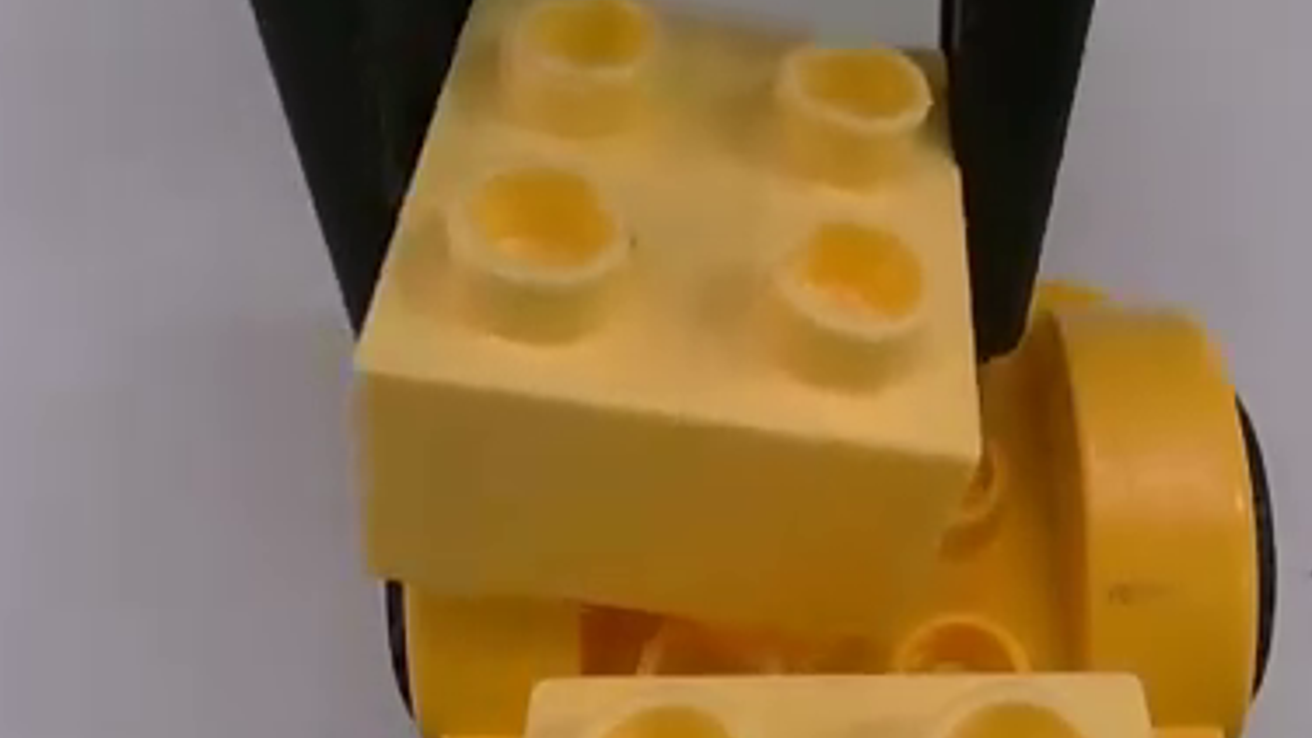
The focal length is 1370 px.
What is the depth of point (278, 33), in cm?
8.7
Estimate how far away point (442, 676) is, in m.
0.083
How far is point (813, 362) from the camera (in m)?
0.073
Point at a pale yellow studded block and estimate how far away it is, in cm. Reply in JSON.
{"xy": [669, 372], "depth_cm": 7.4}
